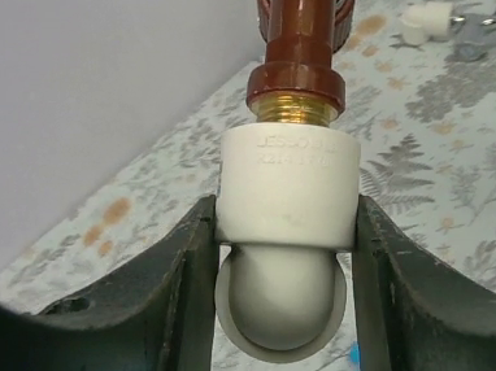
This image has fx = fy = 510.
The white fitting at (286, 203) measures 3.2 cm across.
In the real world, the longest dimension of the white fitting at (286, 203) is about 5.8 cm.
